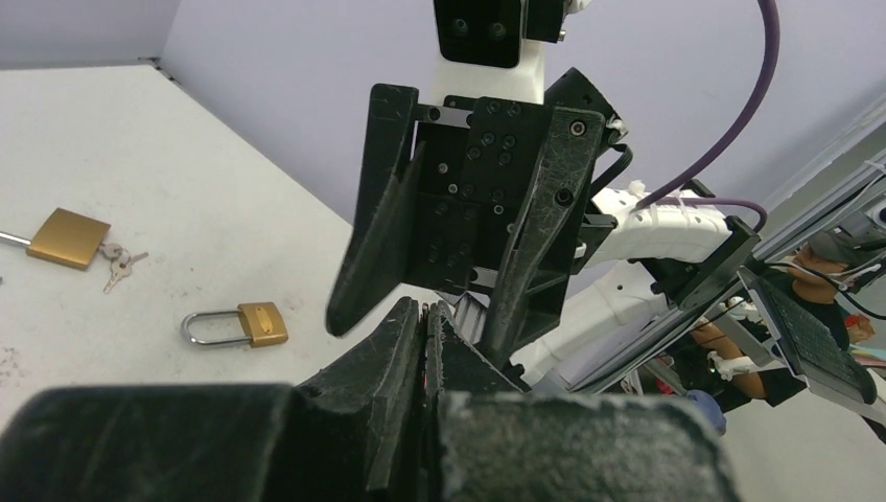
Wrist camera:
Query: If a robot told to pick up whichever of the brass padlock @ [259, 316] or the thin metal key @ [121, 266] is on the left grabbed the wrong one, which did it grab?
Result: the brass padlock
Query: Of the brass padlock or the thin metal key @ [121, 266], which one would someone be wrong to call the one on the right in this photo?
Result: the thin metal key
